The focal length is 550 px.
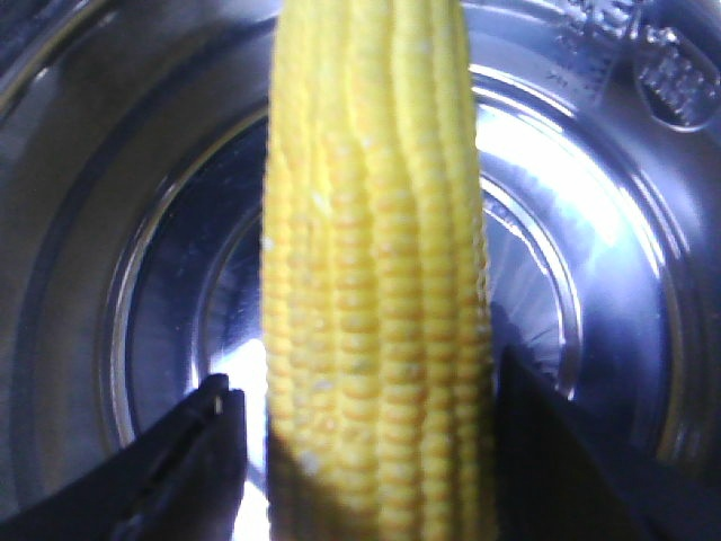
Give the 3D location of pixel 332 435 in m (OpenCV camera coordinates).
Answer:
(-0.004, 0.032, 0.100)

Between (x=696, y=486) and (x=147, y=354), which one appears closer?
(x=696, y=486)

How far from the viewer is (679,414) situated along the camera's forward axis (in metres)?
0.146

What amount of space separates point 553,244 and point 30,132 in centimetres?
15.3

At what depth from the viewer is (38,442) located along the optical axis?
0.160 metres

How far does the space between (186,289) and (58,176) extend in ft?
0.175

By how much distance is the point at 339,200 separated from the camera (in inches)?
3.91

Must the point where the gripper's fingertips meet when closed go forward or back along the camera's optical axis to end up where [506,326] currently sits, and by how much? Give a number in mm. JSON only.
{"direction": "forward", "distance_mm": 60}

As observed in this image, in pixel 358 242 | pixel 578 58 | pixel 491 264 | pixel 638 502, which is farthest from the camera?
pixel 491 264

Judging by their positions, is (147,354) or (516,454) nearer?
(516,454)

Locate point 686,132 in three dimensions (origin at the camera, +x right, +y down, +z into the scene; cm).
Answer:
(8.2, -3.1, 14.0)

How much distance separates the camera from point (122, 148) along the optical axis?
0.173m

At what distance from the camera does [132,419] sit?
7.11 inches

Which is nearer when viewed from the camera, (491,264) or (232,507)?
(232,507)

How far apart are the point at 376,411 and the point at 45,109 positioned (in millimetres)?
122

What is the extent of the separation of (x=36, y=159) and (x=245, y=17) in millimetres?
71

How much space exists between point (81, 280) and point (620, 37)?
0.168m

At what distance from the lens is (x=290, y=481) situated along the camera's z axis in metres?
0.103

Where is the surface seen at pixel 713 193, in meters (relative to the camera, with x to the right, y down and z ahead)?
(0.088, -0.016, 0.138)

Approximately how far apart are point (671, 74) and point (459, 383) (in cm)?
9.6

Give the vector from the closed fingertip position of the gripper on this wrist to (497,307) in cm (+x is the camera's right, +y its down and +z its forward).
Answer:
(4.2, -1.6, 6.2)

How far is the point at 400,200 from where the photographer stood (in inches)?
3.89

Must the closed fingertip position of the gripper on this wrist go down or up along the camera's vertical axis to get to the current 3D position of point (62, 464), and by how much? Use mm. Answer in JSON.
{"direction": "down", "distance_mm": 29}

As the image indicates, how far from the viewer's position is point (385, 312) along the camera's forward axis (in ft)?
0.322

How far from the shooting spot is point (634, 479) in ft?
0.237

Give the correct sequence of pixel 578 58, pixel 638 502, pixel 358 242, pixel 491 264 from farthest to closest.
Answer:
pixel 491 264, pixel 578 58, pixel 358 242, pixel 638 502

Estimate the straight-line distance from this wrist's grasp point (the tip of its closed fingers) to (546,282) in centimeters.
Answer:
8.4
